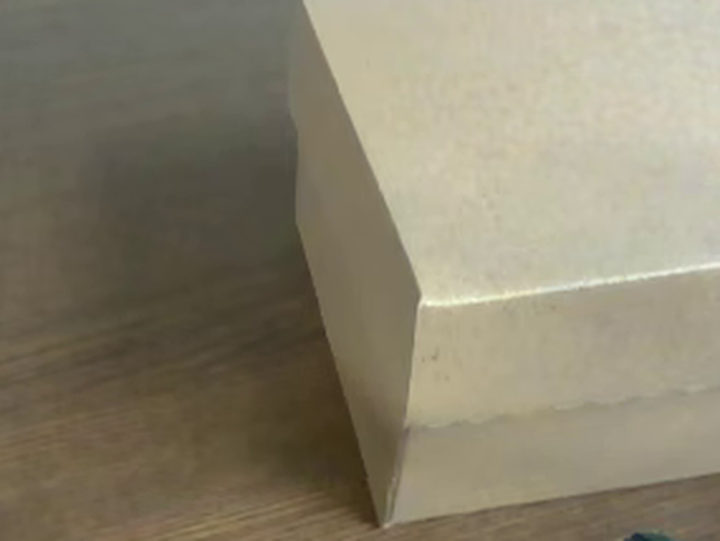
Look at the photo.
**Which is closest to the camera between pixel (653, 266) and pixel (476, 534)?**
pixel (653, 266)

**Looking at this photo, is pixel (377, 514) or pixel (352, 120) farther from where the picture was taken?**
pixel (377, 514)

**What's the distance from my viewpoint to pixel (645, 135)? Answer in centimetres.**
approx. 20 cm

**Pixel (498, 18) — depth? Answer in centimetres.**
approx. 24 cm

